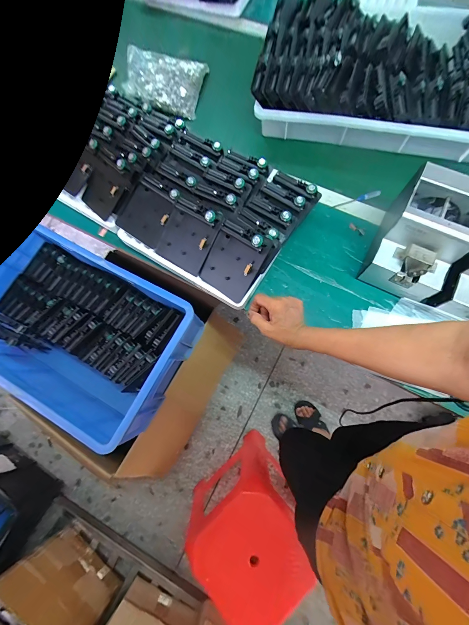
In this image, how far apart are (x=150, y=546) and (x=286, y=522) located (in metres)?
0.73

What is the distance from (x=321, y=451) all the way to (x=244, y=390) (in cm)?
38.7

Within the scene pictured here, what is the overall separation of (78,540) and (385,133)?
4.912 ft

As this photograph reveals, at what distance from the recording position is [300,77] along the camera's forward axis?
56.9 cm

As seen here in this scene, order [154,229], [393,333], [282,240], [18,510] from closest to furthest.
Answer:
[393,333] → [282,240] → [154,229] → [18,510]

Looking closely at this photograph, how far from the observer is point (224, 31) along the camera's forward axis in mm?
762

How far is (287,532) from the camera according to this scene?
2.363 feet

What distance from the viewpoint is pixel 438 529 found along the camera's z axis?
0.699 ft

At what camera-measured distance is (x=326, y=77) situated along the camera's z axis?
0.55m

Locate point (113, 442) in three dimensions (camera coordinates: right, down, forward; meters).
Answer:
(-0.253, 0.273, 0.571)

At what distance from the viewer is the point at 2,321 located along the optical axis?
0.72 m

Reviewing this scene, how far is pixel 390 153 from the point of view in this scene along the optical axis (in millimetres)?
675

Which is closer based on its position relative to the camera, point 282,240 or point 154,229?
point 282,240

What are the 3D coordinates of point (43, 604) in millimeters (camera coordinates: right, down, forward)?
(-499, 763, 715)

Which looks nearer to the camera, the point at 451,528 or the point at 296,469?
the point at 451,528

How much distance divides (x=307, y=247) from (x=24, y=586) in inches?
44.28

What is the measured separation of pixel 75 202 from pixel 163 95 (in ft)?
1.15

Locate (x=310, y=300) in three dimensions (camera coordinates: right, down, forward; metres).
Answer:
(0.157, -0.025, 0.567)

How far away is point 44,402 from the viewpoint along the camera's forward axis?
599mm

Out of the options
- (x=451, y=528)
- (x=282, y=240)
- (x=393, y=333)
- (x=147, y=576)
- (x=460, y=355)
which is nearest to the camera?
(x=451, y=528)

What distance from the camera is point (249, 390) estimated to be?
122.5 cm

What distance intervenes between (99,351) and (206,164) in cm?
51.1

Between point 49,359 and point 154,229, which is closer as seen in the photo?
point 154,229
